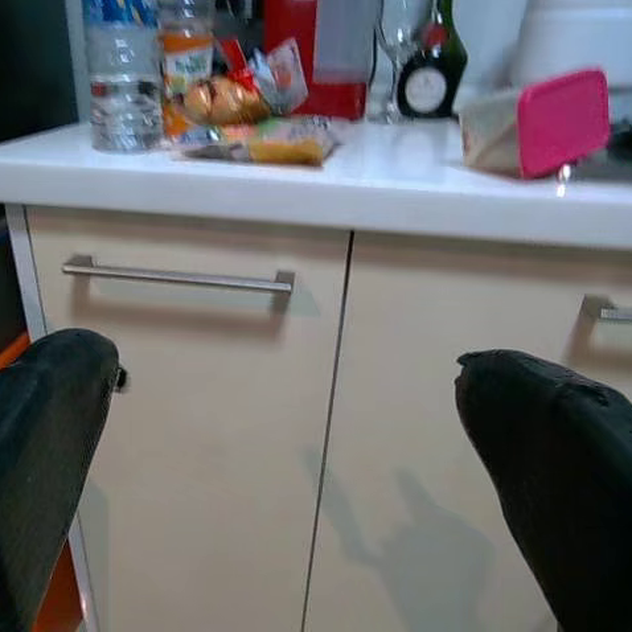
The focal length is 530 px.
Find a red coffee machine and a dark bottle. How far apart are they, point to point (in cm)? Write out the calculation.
Red coffee machine: pixel (332, 29), depth ≈ 67.6 cm
Dark bottle: pixel (431, 73), depth ≈ 75.9 cm
Offset in the image plane ≈ 15.6 cm
Depth offset = 75.9 − 67.6 = 8.3 cm
Total distance = √(offset in the image plane² + depth offset²) = √(15.6² + 8.3²) = 17.7 cm
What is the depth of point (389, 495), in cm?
53.5
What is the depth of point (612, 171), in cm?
41.9
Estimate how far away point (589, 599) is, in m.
0.069
